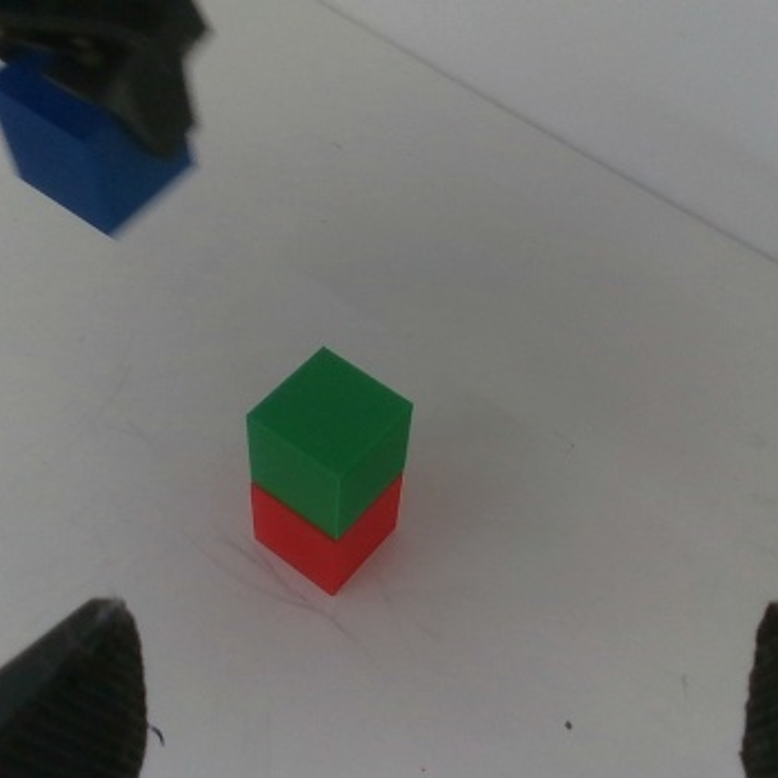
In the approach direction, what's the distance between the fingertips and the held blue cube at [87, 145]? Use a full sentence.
The held blue cube at [87, 145] lies ahead of the gripper tips, along the gripper axis, by 23.4 centimeters.

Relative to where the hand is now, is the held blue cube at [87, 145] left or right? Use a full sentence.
Relative to the end effector, the held blue cube at [87, 145] falls on the left.

